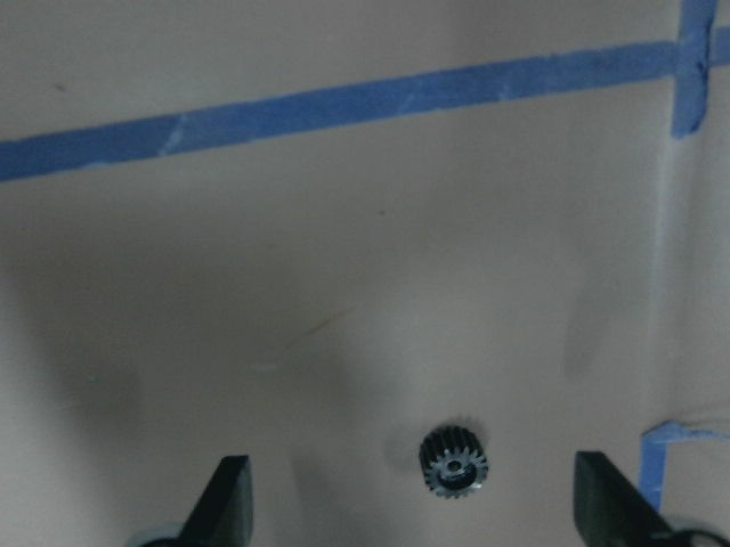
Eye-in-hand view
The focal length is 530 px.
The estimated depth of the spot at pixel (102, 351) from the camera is 16 cm.
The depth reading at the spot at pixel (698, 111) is 15 cm.
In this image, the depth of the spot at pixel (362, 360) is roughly 17 cm.
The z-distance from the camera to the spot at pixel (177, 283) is 15 cm.
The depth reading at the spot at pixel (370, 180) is 15 cm.
